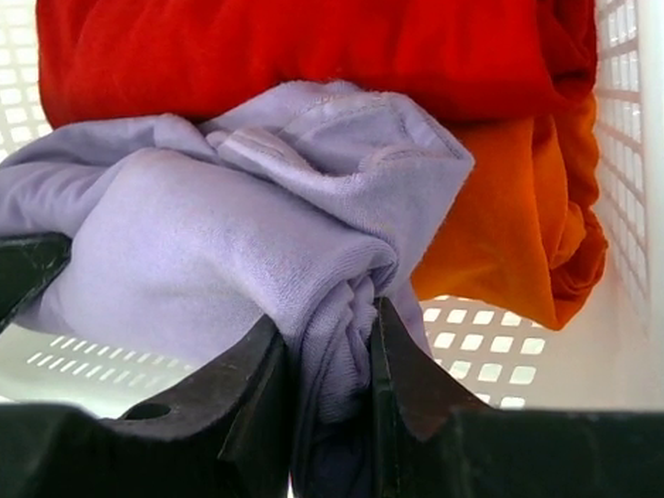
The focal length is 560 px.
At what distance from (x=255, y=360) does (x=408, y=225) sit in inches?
2.43

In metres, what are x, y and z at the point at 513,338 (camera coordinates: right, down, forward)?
(0.078, 0.038, 0.236)

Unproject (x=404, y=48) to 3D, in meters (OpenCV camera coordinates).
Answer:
(0.021, -0.058, 0.160)

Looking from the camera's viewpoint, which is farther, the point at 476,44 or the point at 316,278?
the point at 476,44

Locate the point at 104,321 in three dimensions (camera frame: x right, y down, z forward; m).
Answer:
(-0.084, 0.027, 0.210)

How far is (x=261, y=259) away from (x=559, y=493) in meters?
0.107

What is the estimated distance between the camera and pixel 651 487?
0.099 ft

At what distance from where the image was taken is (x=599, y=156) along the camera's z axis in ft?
0.656

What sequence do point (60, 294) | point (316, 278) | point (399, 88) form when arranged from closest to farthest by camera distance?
point (316, 278)
point (399, 88)
point (60, 294)

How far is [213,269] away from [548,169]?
118 millimetres

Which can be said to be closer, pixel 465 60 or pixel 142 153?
pixel 465 60

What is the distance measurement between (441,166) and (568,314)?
0.097m

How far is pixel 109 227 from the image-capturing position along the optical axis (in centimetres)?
18.9

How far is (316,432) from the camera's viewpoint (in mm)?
123

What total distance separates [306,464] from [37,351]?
8.70 inches

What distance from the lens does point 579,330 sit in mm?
219

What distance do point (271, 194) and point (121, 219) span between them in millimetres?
63

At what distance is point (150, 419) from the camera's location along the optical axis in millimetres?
70

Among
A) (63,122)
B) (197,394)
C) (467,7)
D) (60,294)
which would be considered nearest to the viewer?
(197,394)

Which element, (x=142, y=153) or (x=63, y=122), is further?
(x=63, y=122)

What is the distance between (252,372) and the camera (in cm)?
9.2

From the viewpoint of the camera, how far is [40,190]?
9.10 inches

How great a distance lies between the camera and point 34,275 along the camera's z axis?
0.787 feet
